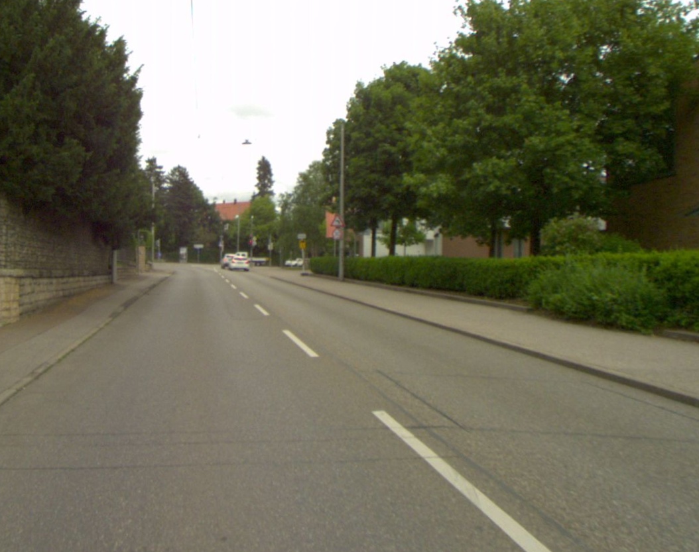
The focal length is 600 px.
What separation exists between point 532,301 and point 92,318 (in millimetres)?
11130

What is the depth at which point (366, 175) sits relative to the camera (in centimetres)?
3398

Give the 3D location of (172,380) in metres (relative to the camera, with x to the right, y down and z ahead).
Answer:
(-2.38, 1.38, 7.68)

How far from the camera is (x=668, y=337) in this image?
1244 cm

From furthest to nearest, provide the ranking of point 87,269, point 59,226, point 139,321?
point 87,269 → point 59,226 → point 139,321

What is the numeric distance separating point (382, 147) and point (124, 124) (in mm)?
19475

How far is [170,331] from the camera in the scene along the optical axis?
41.6 feet

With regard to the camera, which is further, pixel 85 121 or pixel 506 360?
pixel 85 121

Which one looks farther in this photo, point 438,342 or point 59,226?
point 59,226

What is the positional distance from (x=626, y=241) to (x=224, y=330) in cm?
1418

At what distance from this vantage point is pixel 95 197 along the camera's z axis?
52.5 feet

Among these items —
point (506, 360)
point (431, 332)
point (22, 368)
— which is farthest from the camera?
point (431, 332)

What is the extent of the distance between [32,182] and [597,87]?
1729cm

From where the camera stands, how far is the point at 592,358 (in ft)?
33.6

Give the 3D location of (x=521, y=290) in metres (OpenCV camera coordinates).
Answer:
(4.37, 0.39, 18.40)

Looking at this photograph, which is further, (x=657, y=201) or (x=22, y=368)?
(x=657, y=201)

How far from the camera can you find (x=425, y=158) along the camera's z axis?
77.2ft

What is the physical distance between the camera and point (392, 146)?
111 ft

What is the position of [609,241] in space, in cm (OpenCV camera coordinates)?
(751, -109, 2117)

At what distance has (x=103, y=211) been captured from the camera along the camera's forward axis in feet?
54.8

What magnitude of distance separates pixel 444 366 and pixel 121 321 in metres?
8.64

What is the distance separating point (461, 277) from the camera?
853 inches

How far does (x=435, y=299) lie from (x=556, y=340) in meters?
7.79
